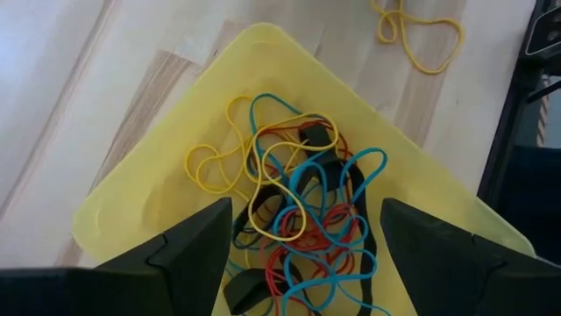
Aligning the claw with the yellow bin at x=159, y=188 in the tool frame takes 0.115 meters to the left and 0.047 meters down.
